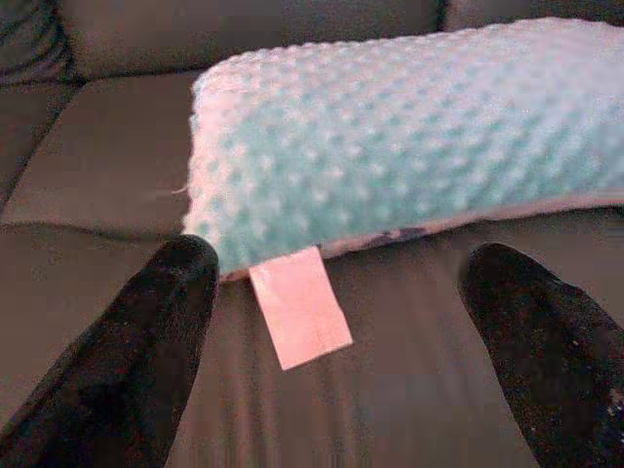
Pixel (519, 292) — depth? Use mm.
78 mm.

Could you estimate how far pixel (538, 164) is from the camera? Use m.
0.265 m.

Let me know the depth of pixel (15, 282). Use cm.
29.7 cm.

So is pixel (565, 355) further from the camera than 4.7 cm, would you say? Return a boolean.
True

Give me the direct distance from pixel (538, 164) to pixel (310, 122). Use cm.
15.7 cm.

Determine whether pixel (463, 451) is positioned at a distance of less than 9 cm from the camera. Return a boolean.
False

